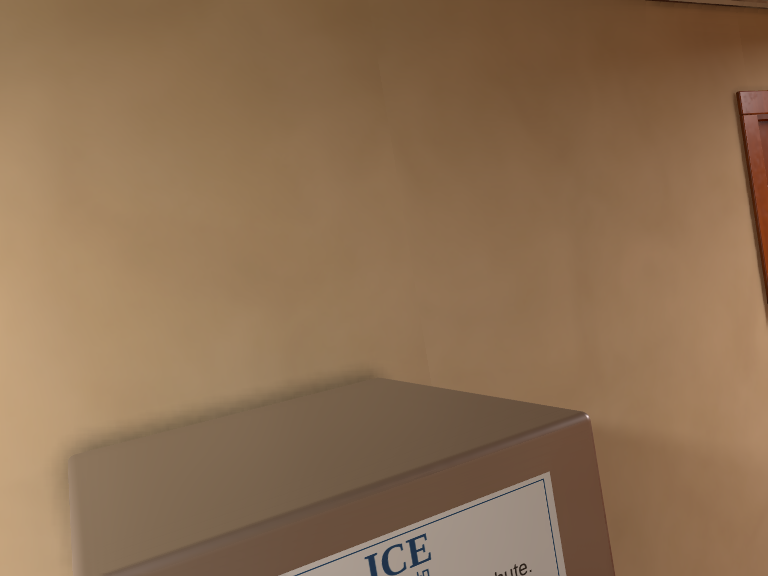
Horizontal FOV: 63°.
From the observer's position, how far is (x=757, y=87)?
6.153 ft

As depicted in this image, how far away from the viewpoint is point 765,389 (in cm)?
181.9

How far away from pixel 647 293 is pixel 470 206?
0.574 metres

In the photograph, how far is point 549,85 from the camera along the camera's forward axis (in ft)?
4.934

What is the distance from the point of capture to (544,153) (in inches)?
58.51

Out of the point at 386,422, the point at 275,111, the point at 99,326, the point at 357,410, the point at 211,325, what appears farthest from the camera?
the point at 275,111

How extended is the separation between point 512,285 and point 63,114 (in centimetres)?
94.3

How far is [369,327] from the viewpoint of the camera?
1.256 metres

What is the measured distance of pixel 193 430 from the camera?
3.330 feet

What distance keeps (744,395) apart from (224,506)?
1.645m

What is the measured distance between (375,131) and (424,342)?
0.444 metres

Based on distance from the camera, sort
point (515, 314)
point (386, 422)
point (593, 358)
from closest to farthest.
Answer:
point (386, 422) < point (515, 314) < point (593, 358)

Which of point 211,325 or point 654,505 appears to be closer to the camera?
point 211,325

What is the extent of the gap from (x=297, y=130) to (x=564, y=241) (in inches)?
27.12

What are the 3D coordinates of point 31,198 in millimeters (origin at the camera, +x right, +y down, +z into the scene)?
(-557, -141, 999)

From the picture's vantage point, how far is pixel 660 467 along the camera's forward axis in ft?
5.277

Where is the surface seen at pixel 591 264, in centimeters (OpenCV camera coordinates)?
(50.4, -5.7, 153.6)

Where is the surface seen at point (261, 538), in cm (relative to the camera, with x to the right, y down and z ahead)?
(-10.8, 22.2, 55.9)

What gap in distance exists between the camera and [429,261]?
52.25 inches

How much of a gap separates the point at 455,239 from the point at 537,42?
1.762ft

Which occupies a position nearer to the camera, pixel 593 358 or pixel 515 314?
pixel 515 314

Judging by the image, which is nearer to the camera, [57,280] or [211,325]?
[57,280]

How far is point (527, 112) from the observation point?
146.9 centimetres
